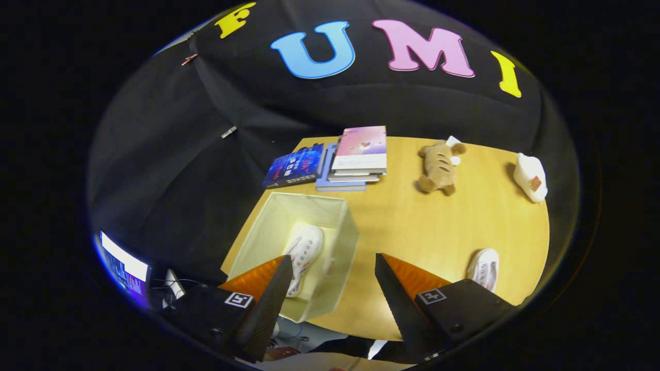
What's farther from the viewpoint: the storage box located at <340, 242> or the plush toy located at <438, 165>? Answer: The plush toy sits farther back.
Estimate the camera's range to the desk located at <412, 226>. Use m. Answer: It's 0.405 metres away.
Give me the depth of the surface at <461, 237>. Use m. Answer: It's roughly 0.332 metres from the lens.
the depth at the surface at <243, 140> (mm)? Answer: The surface at <243, 140> sits about 893 millimetres away.
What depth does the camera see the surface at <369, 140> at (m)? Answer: Roughly 0.533 metres from the viewpoint.
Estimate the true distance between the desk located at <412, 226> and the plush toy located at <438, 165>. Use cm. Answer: It comes to 22.0 centimetres.
